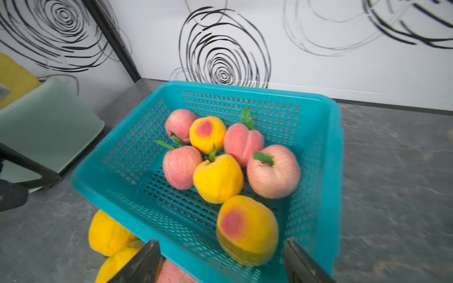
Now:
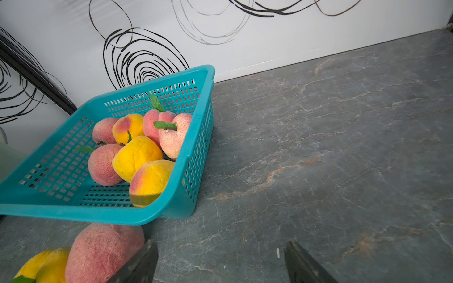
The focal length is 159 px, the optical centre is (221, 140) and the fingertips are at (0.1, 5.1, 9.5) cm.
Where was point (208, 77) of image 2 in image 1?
[332, 119]
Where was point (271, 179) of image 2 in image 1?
[379, 272]
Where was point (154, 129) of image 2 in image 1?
[242, 150]
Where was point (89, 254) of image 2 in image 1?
out of view
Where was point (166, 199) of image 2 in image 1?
out of view
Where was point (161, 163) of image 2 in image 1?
[262, 212]
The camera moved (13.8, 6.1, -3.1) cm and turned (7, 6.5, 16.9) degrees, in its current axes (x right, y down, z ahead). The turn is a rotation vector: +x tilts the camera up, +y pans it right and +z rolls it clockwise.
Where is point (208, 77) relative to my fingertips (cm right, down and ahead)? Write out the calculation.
Match in image 1: (332, 119)
Lens distortion: small
With the camera's turn undone = (332, 119) rotated by (-7, -6.5, -16.9) degrees = (298, 113)
Shift in x = 298 − 208 = 90 px
Pixels from centre = 298 − 221 = 77 px
Depth = (focal length × move right − pixels from centre × move ahead) / shift = (159 × 13.8 − 77 × (-3.1)) / 90 = (2194.2 − (-238.7)) / 90 = 2432.9 / 90 = 27.0 cm
Right of the camera ≈ -2.3 cm
Down from the camera ≈ -10.1 cm
Offset = (right, down, depth) − fingertips = (-2.3, -10.1, 27.0) − (0.1, 5.1, 9.5) = (-2.4, -15.2, 17.5) cm
Would closing now pinch that exact spot? no
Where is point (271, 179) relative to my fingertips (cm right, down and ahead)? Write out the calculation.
Match in image 1: (379, 272)
Lens distortion: small
With the camera's turn undone = (379, 272) rotated by (-7, -6.5, -16.9) degrees = (391, 240)
Shift in x = 391 − 271 = 120 px
Pixels from centre = 391 − 221 = 170 px
Depth = (focal length × move right − pixels from centre × move ahead) / shift = (159 × 13.8 − 170 × (-3.1)) / 120 = (2194.2 − (-527)) / 120 = 2721.2 / 120 = 22.7 cm
Right of the camera ≈ 7.1 cm
Down from the camera ≈ 5.1 cm
Offset = (right, down, depth) − fingertips = (7.1, 5.1, 22.7) − (0.1, 5.1, 9.5) = (7.0, 0.0, 13.2) cm
Would closing now pinch that exact spot? no
